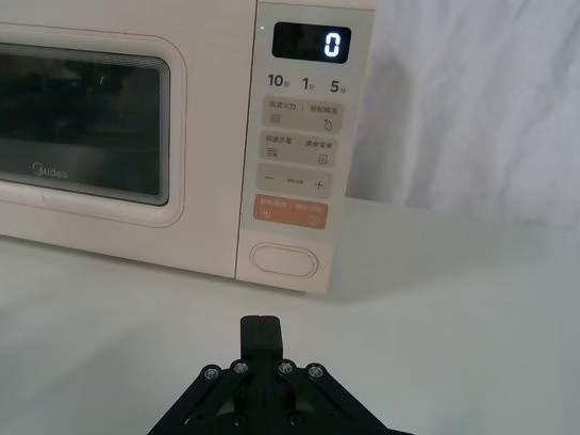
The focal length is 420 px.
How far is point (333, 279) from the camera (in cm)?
41.2
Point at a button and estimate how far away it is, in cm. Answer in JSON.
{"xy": [284, 260], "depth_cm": 35.8}
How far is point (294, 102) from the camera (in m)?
0.308
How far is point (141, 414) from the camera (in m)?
0.263
